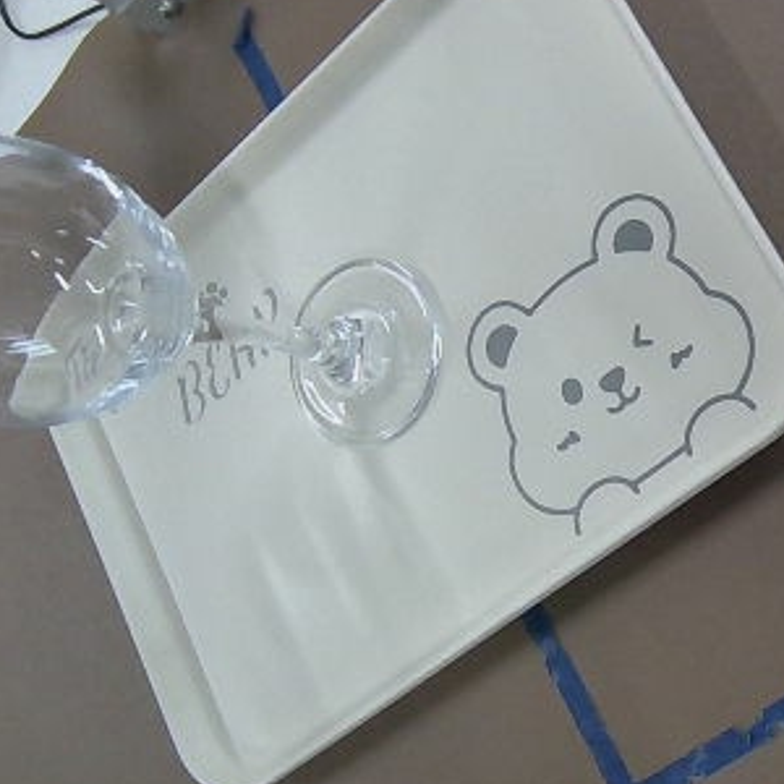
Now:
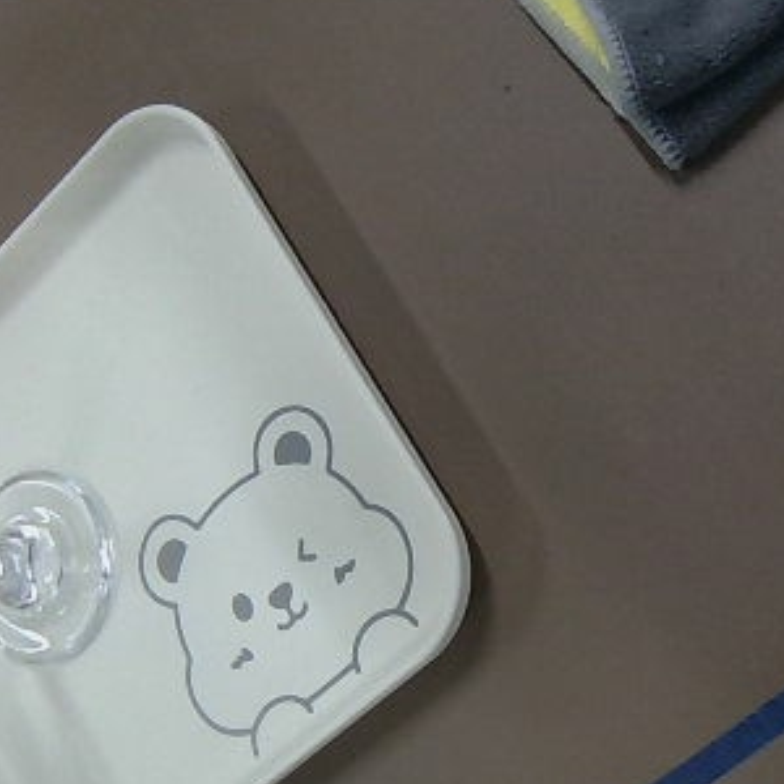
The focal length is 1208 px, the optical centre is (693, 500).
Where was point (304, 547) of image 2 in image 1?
[640, 333]
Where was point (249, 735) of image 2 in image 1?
[571, 515]
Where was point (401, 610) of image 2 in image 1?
[738, 395]
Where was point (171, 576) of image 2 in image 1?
[499, 360]
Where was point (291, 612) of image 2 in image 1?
[622, 396]
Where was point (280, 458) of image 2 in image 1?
[620, 246]
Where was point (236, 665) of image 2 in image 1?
[562, 447]
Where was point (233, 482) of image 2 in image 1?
[569, 269]
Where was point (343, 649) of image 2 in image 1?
[675, 432]
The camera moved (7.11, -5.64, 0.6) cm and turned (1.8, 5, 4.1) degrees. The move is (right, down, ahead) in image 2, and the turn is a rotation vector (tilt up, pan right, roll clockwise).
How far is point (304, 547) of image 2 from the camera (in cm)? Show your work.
Match in image 1: (640, 333)
Lens distortion: small
Corrected for the turn = (640, 333) rotated by (-1.8, -5, -4.1) degrees = (524, 378)
Shift in x = 524 - 304 = 220 px
Pixels from centre = 524 - 693 = -169 px
Depth = (focal length * move right - pixels from centre * move ahead) / shift = (1208 * 7.11 - (-169) * 0.6) / 220 = (8588.88 - (-101.4)) / 220 = 8690.28 / 220 = 39.5 cm
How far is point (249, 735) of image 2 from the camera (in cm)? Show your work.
Match in image 1: (571, 515)
Lens distortion: small
Corrected for the turn = (571, 515) rotated by (-1.8, -5, -4.1) degrees = (466, 566)
Shift in x = 466 - 249 = 217 px
Pixels from centre = 466 - 693 = -227 px
Depth = (focal length * move right - pixels from centre * move ahead) / shift = (1208 * 7.11 - (-227) * 0.6) / 217 = (8588.88 - (-136.2)) / 217 = 8725.08 / 217 = 40.2 cm
